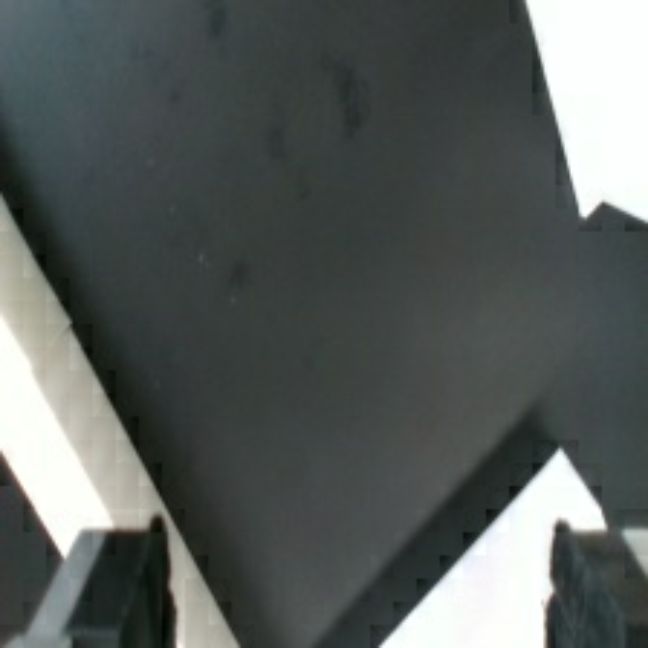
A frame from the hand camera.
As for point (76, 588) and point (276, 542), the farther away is point (276, 542).
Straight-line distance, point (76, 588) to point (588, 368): 20.3 cm.
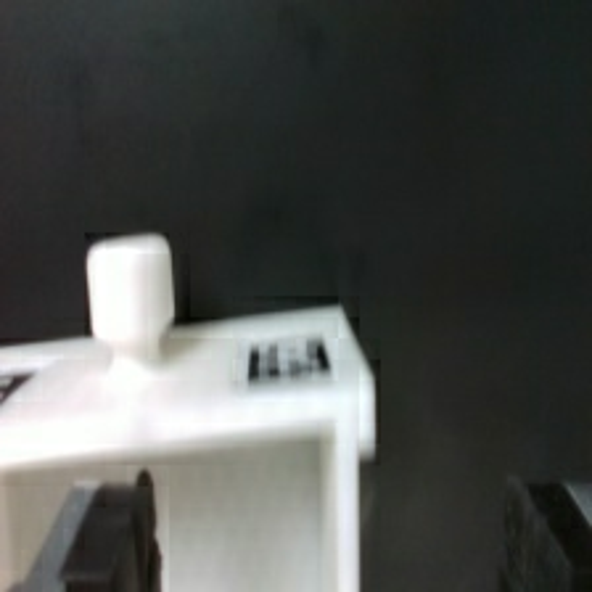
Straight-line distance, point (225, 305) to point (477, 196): 8.2 cm.
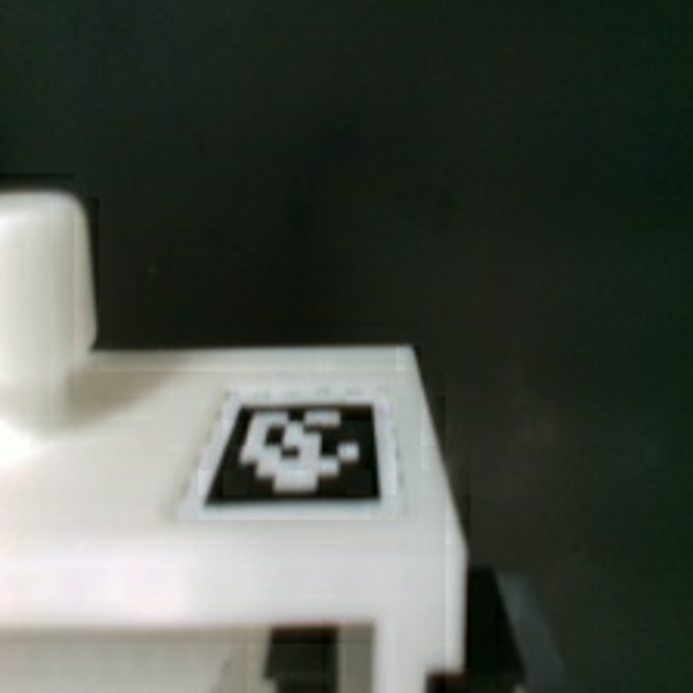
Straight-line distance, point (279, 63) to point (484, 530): 9.4 cm.
